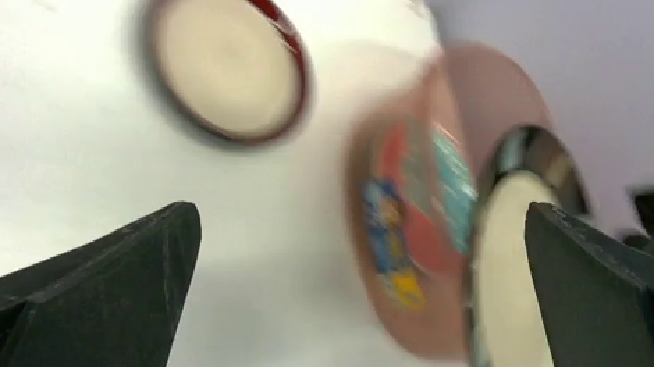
(1) What's the distance from the claw tips to the bin at <420, 110>, in inches?
Solution: 16.9 in
